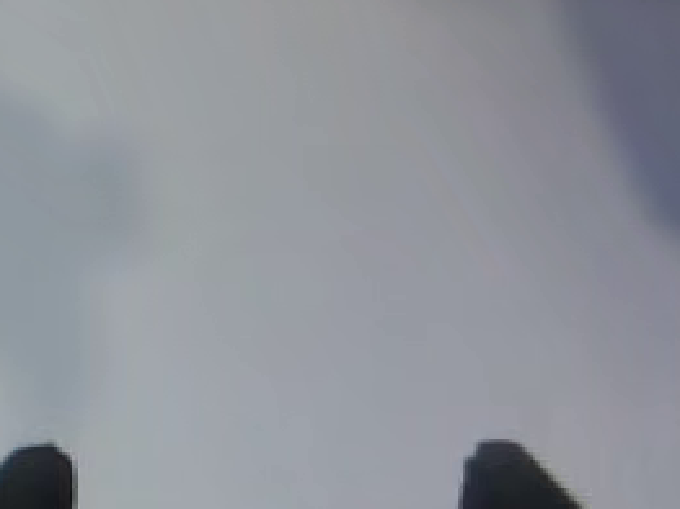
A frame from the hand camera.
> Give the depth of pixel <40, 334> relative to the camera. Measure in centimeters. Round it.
Approximately 25 cm.
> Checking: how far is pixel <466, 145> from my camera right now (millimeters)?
Pixel <466, 145> sits about 262 mm away.
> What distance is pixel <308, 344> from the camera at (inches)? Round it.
Looks like 10 in.
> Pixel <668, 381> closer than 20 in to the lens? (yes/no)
yes
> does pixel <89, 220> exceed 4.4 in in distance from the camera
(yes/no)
yes
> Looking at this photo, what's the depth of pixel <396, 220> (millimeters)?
Close to 262 mm.
